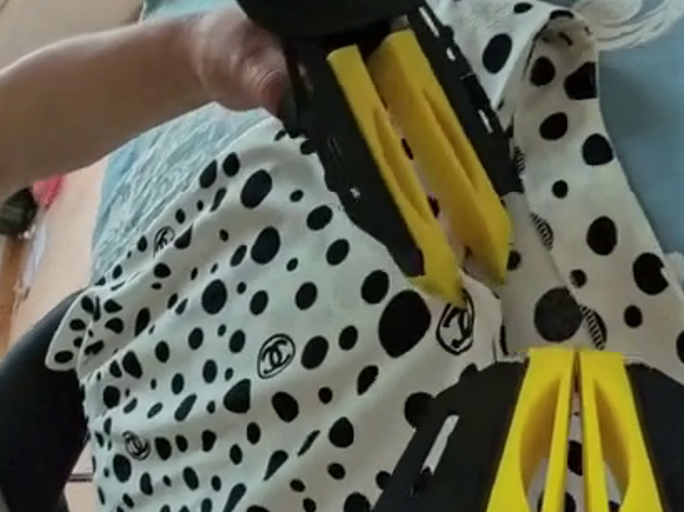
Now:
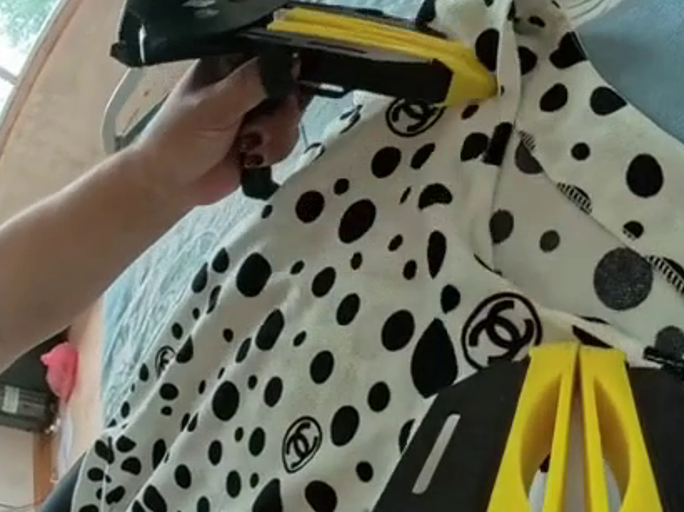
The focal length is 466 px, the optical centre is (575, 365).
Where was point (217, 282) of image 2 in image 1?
[224, 184]
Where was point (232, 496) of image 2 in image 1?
[206, 381]
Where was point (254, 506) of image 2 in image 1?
[225, 396]
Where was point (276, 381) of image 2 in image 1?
[263, 294]
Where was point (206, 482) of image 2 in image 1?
[183, 362]
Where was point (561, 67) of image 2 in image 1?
[571, 96]
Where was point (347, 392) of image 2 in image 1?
[323, 325]
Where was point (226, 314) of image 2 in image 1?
[226, 216]
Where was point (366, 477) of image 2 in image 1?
[325, 400]
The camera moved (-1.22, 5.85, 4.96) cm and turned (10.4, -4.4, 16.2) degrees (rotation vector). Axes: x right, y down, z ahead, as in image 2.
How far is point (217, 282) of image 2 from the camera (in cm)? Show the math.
Match in image 1: (224, 184)
Lens distortion: too large to triangulate
Depth by eye ≈ 31.0 cm
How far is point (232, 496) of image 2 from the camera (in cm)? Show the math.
Match in image 1: (206, 381)
Lens distortion: too large to triangulate
Depth by eye ≈ 27.2 cm
